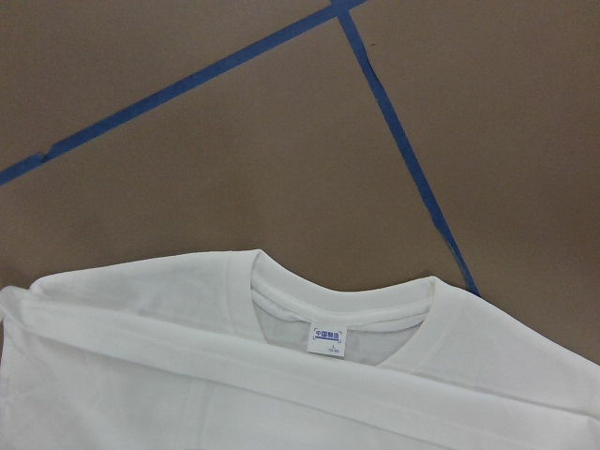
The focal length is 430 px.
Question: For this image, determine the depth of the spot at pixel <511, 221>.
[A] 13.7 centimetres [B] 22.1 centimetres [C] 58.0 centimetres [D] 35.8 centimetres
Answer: D

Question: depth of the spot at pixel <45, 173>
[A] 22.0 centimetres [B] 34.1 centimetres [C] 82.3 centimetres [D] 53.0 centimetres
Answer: B

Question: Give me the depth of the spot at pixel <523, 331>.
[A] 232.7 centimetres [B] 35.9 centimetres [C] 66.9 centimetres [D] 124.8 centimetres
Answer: B

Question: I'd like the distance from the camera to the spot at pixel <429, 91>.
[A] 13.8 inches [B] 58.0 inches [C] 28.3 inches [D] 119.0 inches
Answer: A

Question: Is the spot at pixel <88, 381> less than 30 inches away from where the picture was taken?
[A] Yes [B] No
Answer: A

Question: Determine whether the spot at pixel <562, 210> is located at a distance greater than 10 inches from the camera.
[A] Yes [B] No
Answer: A

